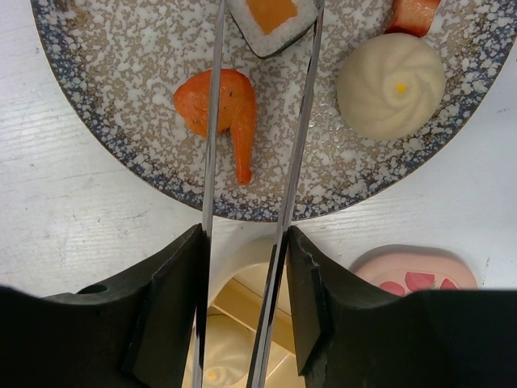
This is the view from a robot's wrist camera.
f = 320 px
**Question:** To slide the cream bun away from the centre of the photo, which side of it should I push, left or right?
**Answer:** Left.

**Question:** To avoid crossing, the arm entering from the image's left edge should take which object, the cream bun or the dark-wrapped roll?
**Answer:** The dark-wrapped roll.

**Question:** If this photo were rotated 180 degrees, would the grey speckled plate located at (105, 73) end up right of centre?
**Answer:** Yes.

